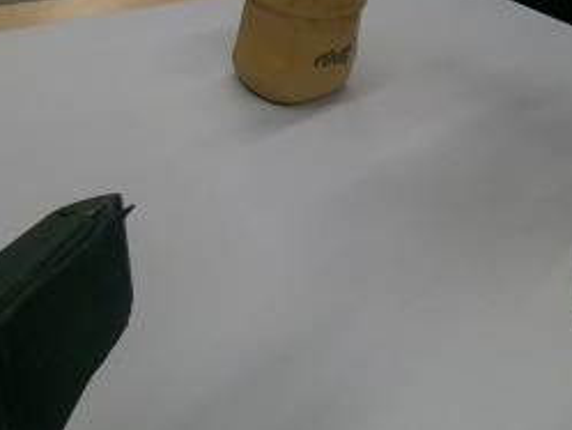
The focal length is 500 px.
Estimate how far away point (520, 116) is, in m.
0.37
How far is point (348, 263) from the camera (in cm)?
23.2
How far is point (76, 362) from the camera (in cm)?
7.3
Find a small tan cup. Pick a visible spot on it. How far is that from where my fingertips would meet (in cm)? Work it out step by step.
Where the fingertips would meet: pixel (346, 217), depth ≈ 11.4 cm
Small tan cup: pixel (295, 51), depth ≈ 30.7 cm
Ahead = object depth - fingertip depth = 30.7 - 11.4 = 19.3 cm
Right of the fingertips ≈ -1.5 cm
Down from the fingertips ≈ -8.9 cm
Straight-line distance = √(ahead² + right² + down²) = √(19.3² + (-1.5)² + (-8.9)²) = 21.3 cm
